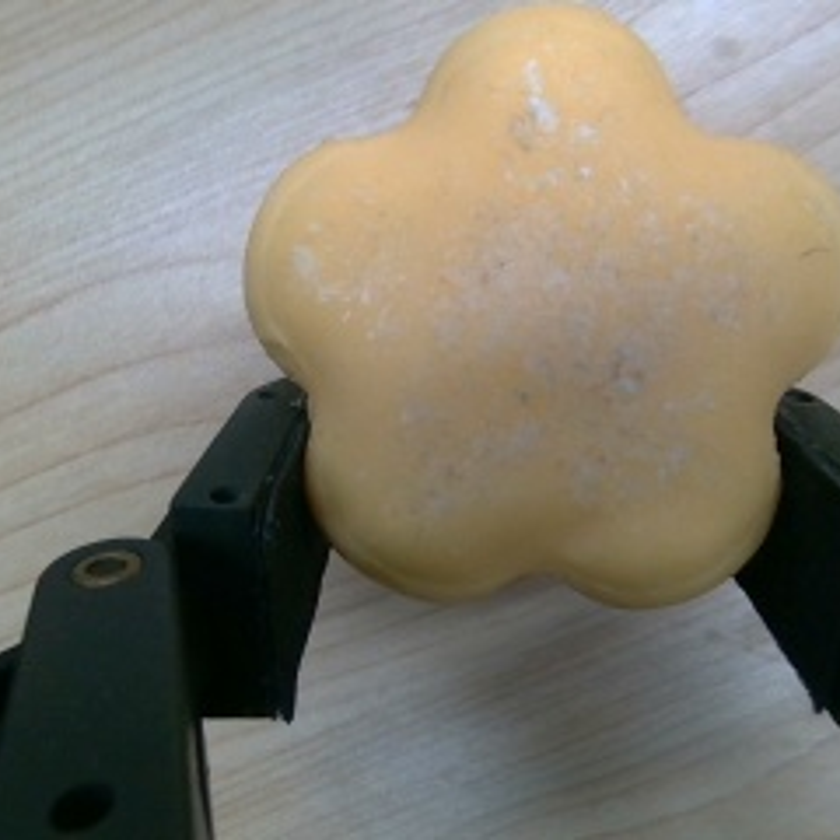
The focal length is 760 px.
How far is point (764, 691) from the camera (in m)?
0.129
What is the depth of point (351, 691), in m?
0.134
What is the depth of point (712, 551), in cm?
7.8
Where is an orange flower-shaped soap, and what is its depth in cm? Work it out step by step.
Location: (554, 271)
Edges: (309, 158), (771, 511)
Size in pixels = sqrt((771 - 309)^2 + (511 - 158)^2) = 581 px
True size: about 6.0 cm
Distance from the camera = focal length * true size / size in pixels = 760 * 6.0 / 581 = 7.8 cm
